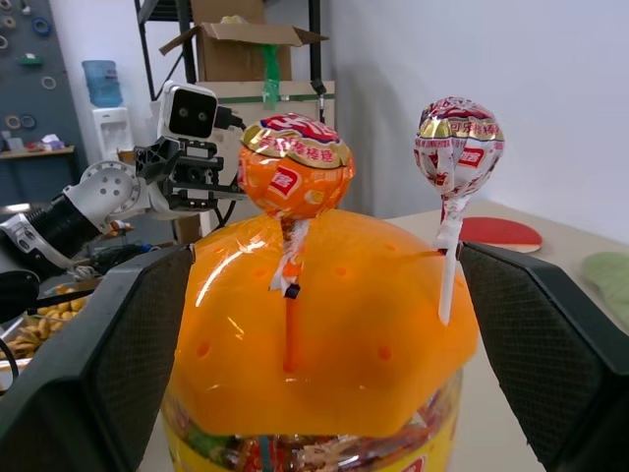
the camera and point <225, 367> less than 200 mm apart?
Yes
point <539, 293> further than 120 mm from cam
No
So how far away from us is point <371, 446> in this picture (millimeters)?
121 mm
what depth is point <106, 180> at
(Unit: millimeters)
366 mm
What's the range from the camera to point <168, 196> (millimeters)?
329 mm
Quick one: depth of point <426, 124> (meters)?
0.124 m
